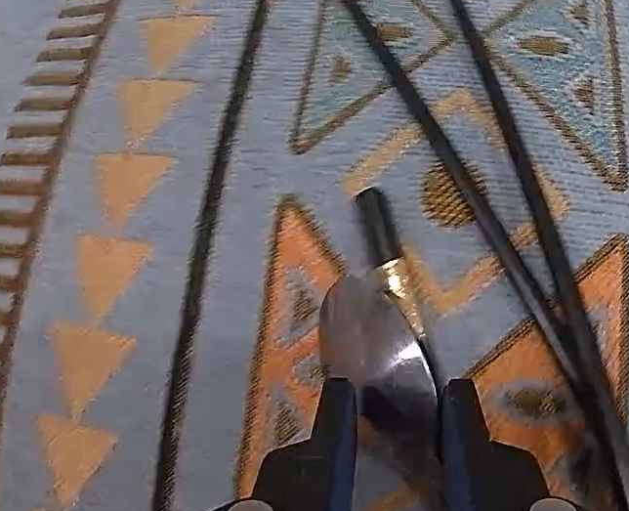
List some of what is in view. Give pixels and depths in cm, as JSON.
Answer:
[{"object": "silver spoon", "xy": [382, 346], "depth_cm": 13.1}, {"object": "blue patterned tablecloth", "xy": [88, 100], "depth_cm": 19.1}]

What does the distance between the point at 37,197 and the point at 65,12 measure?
8.1 cm

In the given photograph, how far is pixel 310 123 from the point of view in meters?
0.17

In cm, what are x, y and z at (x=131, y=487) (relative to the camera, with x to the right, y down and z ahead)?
(-5.0, 6.1, 14.7)

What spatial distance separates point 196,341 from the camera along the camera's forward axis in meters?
0.16

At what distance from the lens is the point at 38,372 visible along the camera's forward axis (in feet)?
0.54

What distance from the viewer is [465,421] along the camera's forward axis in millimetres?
104

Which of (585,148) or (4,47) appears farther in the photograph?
(4,47)

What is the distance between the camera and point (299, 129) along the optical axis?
169 millimetres

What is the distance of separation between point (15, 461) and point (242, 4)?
162 mm

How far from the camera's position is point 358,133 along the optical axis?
16.4cm

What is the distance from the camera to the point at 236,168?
16.9 centimetres

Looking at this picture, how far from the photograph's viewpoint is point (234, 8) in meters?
0.19

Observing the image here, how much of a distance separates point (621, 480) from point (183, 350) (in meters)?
0.11

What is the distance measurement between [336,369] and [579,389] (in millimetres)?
57

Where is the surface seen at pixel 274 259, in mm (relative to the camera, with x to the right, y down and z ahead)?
(-10, 1, 158)

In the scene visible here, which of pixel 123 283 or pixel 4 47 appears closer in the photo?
pixel 123 283

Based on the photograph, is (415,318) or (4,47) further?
(4,47)
